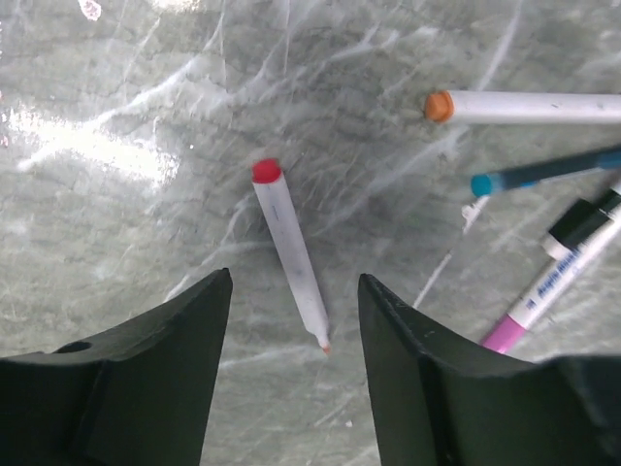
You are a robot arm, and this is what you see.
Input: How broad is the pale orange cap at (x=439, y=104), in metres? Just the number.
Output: 0.011
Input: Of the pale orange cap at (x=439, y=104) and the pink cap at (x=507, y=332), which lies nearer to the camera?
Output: pale orange cap
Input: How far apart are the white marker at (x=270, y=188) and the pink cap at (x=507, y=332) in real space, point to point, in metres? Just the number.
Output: 0.163
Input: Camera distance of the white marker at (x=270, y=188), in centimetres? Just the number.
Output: 16.4
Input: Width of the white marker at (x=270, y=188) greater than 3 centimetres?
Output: nope
